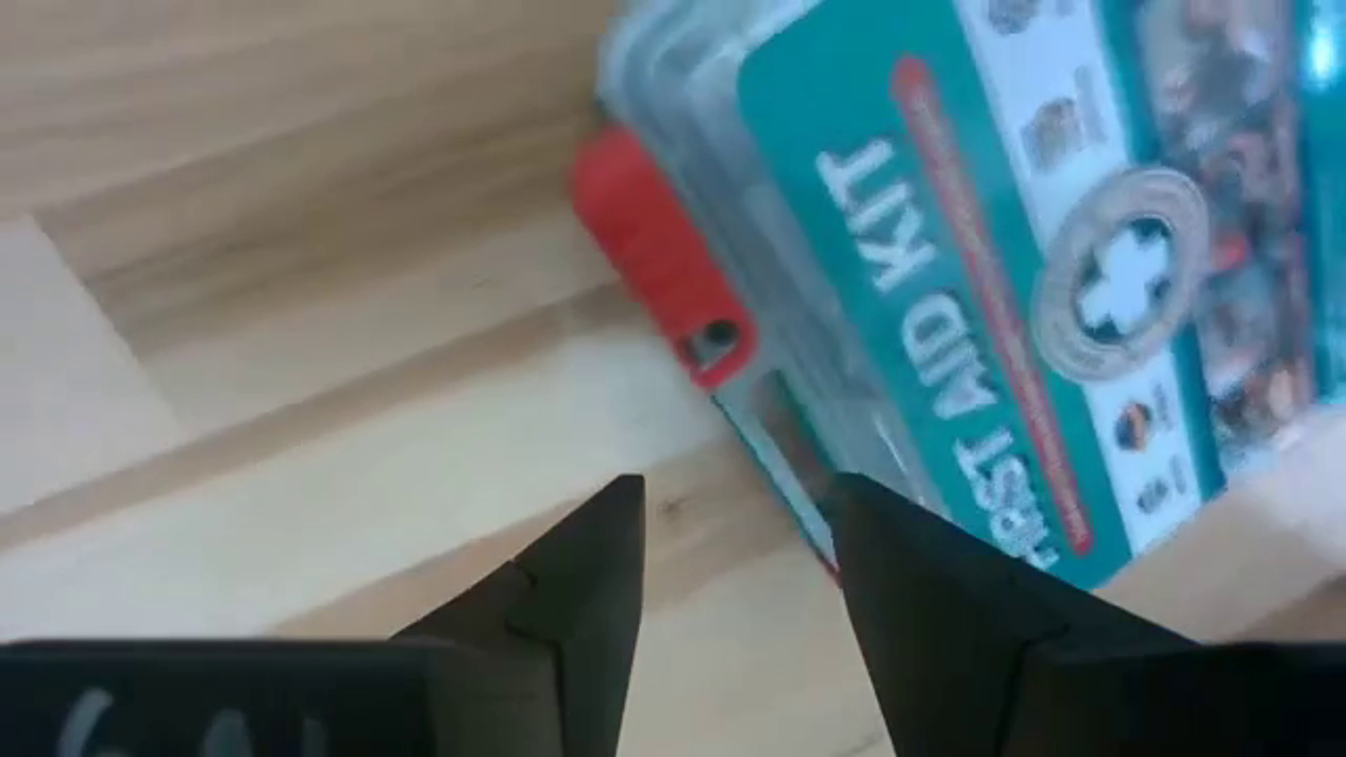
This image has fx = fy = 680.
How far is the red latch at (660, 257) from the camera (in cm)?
10.7
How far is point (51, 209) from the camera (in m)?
0.109
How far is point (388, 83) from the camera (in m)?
0.116
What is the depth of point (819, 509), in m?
0.134
